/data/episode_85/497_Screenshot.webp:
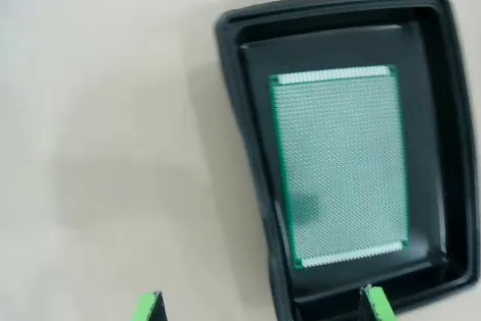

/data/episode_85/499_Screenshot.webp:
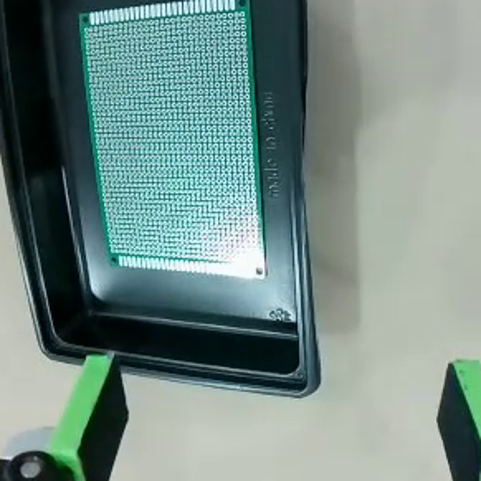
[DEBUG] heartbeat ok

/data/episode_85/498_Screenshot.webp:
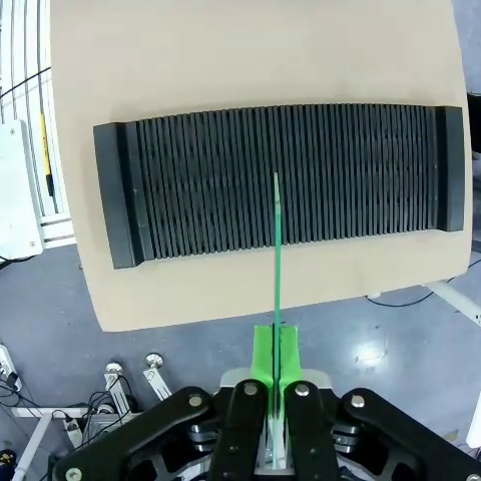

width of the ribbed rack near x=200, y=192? ~6.9 in
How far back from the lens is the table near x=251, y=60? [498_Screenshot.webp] ~16.4 in
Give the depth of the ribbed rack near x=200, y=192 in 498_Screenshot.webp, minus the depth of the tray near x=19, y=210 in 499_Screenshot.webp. 7.2 in
